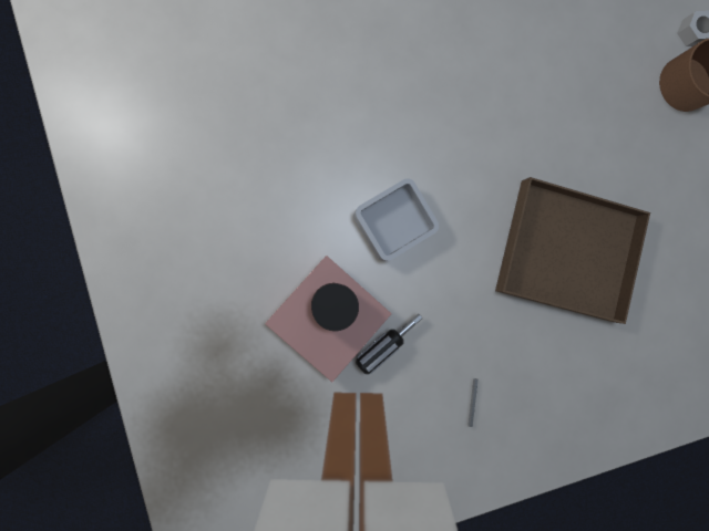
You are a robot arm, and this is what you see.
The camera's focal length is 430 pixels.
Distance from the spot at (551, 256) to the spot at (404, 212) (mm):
175
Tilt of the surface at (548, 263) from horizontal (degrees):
0
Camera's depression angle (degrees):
83
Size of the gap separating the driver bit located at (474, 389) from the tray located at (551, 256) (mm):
99
